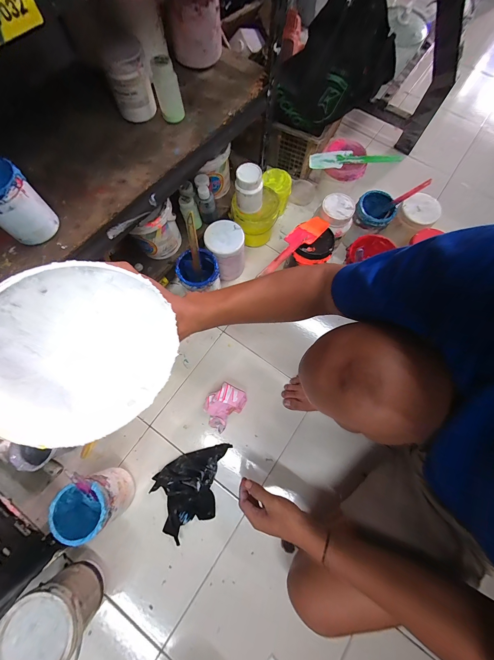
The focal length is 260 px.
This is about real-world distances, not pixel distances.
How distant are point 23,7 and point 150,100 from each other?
304 millimetres

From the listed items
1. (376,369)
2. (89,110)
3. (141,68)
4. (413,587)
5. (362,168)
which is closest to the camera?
(376,369)

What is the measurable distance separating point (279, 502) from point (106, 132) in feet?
2.46

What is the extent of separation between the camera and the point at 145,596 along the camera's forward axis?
0.56 m

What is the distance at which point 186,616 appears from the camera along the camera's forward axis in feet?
1.81

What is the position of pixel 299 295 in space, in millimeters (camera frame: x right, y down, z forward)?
(78, -51, 393)

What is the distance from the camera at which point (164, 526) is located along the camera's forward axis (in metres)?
0.57

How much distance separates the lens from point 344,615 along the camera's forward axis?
44.2 cm

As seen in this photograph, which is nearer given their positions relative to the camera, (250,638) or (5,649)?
(5,649)

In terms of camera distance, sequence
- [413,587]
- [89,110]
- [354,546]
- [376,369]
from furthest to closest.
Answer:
[89,110], [354,546], [413,587], [376,369]

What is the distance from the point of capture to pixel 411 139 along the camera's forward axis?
0.90 m

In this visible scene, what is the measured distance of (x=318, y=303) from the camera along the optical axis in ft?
1.35

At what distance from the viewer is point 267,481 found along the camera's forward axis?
0.62 m

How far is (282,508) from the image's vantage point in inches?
17.00

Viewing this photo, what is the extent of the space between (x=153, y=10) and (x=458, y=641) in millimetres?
1017

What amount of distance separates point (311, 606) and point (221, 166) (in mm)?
934

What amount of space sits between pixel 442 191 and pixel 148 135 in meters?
1.04

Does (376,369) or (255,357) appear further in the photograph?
(255,357)

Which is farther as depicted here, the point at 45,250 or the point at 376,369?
the point at 45,250

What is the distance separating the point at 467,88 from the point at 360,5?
2.22 metres

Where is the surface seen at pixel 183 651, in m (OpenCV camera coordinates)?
(-0.128, 0.654, 0.537)

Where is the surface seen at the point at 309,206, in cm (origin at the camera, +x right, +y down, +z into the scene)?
(20.3, -40.3, 86.1)

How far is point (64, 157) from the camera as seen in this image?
0.50 meters
